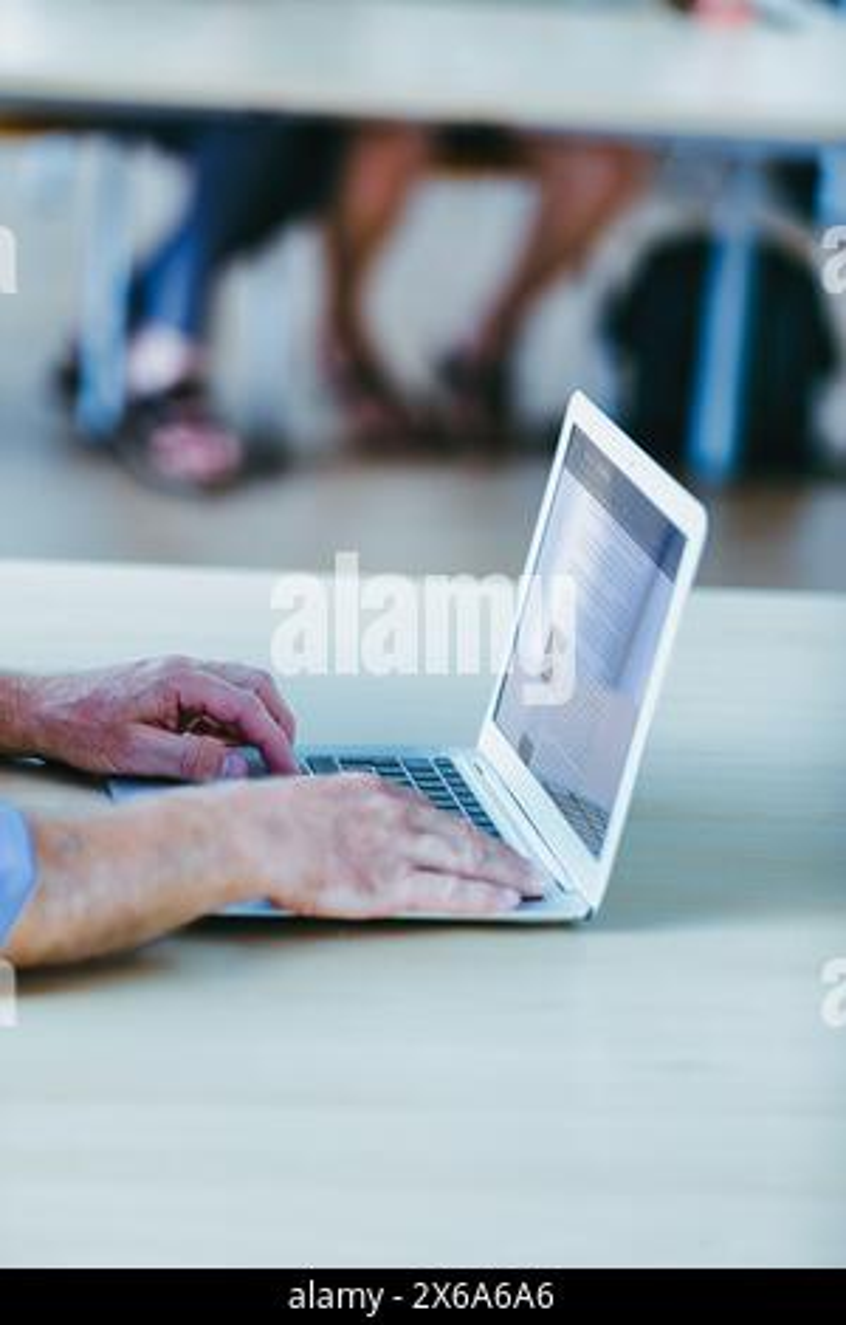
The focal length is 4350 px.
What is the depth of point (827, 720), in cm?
254.2
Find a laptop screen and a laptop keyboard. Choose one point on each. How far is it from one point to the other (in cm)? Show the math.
Laptop screen: at (596, 638), depth: about 222.5 cm
Laptop keyboard: at (413, 779), depth: about 236.5 cm
Offset across the image: about 12.1 cm
Depth offset = 236.5 - 222.5 = 14.0 cm
Straight-line distance = sqrt(offset across the image^2 + depth offset^2) = sqrt(12.1^2 + 14.0^2) = 18.5 cm
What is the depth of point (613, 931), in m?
2.15
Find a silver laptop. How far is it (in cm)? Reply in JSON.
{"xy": [565, 672], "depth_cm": 228.3}
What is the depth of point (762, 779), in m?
2.42
